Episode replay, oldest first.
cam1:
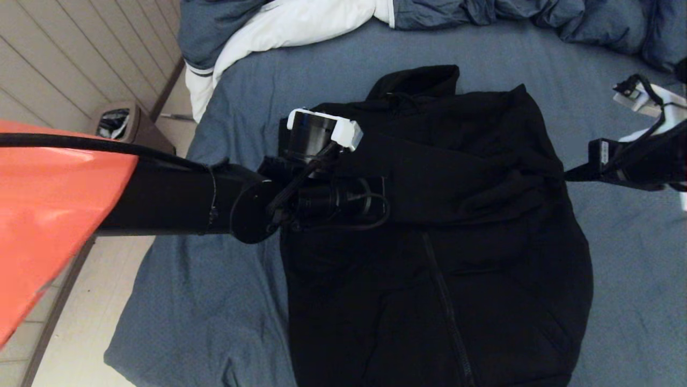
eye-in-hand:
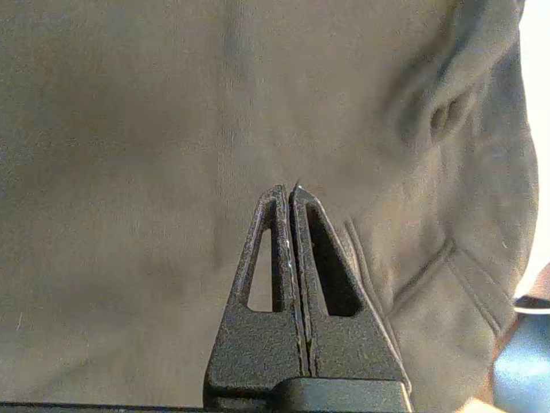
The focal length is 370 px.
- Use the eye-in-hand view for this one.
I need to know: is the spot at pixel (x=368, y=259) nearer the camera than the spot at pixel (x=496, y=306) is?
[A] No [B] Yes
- B
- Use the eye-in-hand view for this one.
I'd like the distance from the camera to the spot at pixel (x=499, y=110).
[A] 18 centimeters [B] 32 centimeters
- B
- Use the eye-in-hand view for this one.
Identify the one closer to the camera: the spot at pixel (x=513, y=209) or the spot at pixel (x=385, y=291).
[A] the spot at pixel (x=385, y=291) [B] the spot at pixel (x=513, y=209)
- A
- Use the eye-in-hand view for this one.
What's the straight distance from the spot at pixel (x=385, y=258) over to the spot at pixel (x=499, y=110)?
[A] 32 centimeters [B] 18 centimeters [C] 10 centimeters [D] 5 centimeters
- B
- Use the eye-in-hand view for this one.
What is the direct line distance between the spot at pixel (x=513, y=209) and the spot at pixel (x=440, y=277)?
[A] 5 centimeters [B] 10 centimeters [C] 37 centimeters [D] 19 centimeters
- B
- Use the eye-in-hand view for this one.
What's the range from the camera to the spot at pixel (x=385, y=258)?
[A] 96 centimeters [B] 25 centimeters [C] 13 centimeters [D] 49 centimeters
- B
